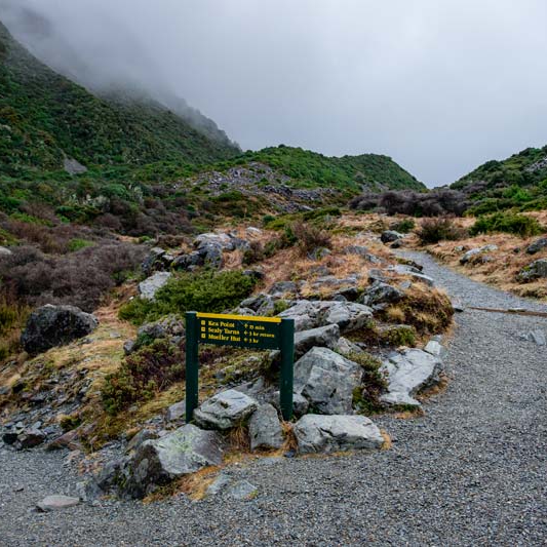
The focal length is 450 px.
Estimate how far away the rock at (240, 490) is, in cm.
387.7
